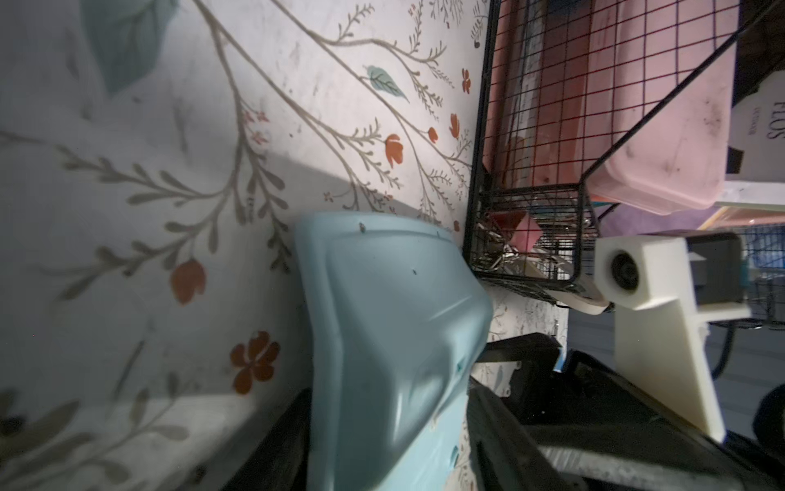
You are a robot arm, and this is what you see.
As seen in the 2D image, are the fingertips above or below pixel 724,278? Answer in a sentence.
The fingertips appear below pixel 724,278 in the 2D image.
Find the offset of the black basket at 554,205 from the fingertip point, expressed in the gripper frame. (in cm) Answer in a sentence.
Measured from the fingertips in the gripper frame, the black basket at 554,205 lies 12 centimetres to the right, 2 centimetres up and 13 centimetres forward.
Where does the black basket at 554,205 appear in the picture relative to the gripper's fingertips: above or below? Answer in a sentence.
The black basket at 554,205 appears above the gripper's fingertips in the picture.
